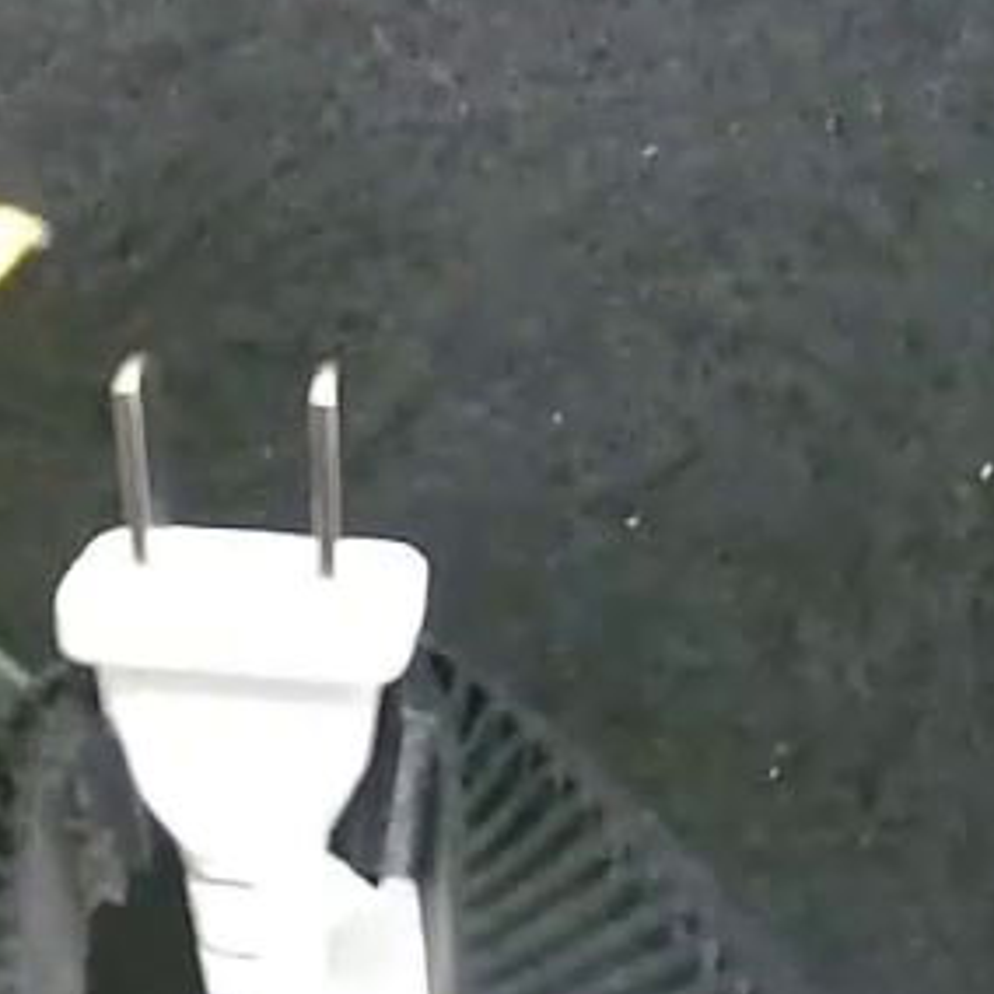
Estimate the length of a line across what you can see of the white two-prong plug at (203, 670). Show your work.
Physical size ~ 2.4 cm
Edges: (58, 631), (375, 717)
Apparent size = sqrt((375 - 58)**2 + (717 - 631)**2) = 328 px
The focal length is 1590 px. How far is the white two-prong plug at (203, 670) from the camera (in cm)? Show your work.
Distance from the camera = focal length * physical size / apparent size = 1590 * 2.4 / 328 = 11.6 cm
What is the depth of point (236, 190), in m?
0.156
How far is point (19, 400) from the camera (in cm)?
15.4
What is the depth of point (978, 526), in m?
0.163
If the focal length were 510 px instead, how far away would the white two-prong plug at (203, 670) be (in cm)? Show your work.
Distance from the camera = focal length * physical size / apparent size = 510 * 2.4 / 328 = 3.7 cm
